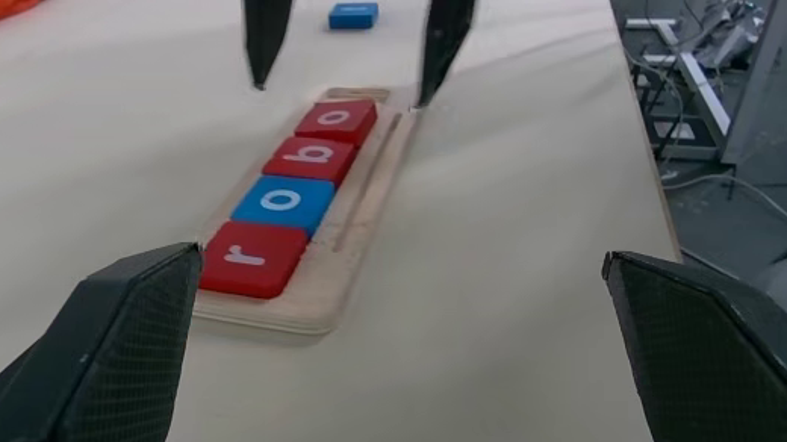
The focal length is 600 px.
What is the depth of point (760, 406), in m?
0.063
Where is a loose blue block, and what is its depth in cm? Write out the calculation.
Pixel: (354, 12)
Endpoints: (329, 17), (377, 17)
Size in pixels = 377 - 329 = 48 px
Real size: about 2.9 cm
Distance = focal length * real size / size in pixels = 600 * 2.9 / 48 = 36.2 cm
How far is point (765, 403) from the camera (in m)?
0.063
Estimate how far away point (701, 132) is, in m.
1.453
